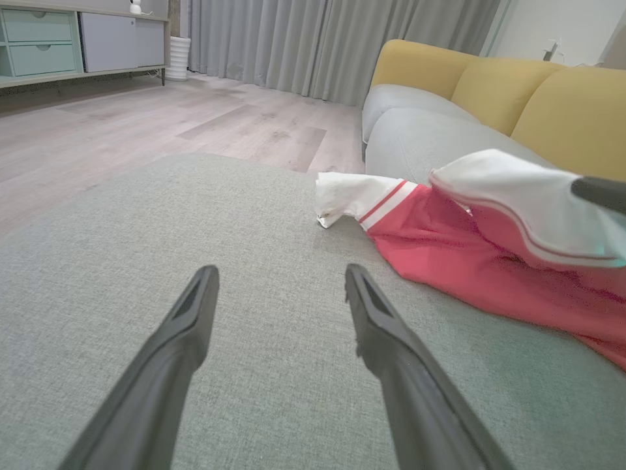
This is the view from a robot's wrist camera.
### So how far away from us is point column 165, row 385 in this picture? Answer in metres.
0.062 metres

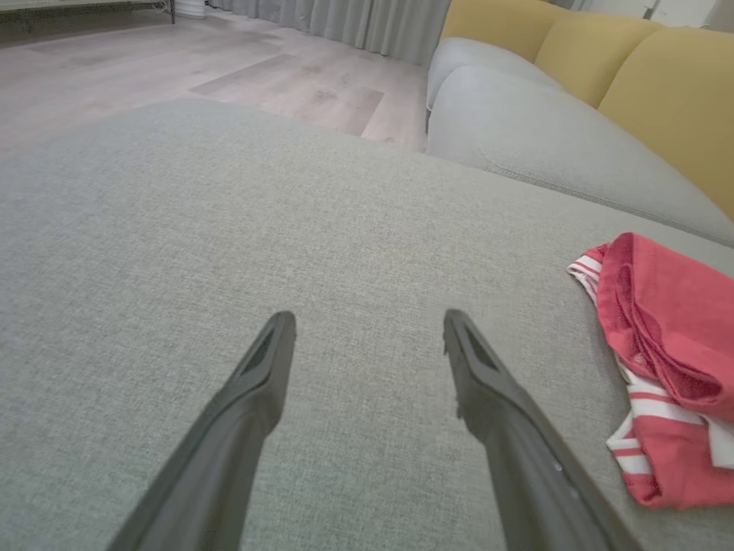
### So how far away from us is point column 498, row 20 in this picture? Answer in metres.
2.371 metres

